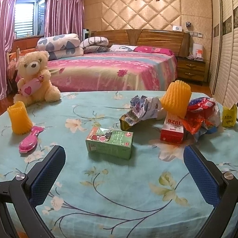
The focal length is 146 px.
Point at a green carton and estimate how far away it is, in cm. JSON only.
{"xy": [109, 142], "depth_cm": 30.0}
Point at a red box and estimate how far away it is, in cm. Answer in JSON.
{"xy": [171, 133], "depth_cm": 33.4}
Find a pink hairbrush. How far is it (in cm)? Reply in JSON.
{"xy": [30, 140], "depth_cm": 32.7}
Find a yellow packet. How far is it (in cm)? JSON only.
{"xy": [228, 117], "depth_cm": 38.2}
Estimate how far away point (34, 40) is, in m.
2.283
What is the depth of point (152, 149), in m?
0.329
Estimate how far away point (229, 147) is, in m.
0.297
